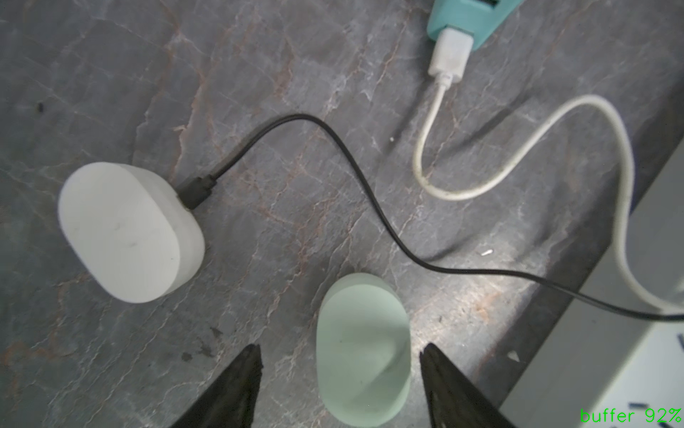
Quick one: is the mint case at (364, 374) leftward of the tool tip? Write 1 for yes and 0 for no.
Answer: 0
